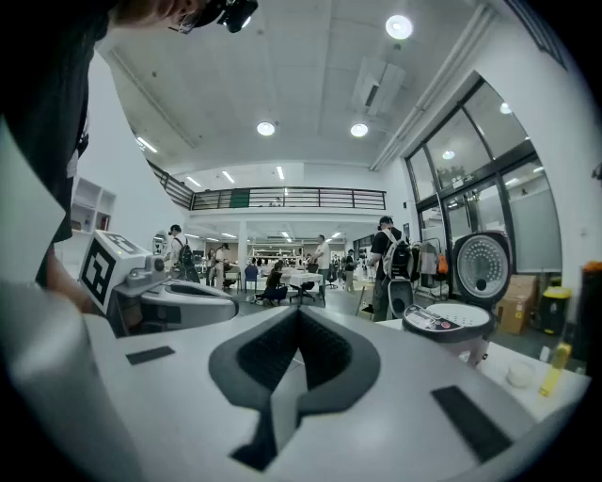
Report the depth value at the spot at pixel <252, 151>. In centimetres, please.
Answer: Roughly 483.9 cm
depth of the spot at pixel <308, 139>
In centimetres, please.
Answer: Roughly 449.2 cm
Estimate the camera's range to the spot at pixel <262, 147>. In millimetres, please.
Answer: Roughly 4727 mm
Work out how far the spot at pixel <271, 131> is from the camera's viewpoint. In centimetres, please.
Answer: Roughly 357.2 cm
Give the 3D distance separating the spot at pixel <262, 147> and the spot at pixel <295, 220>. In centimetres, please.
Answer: Roughly 311.3 cm
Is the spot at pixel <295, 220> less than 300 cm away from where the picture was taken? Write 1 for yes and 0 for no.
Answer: 0
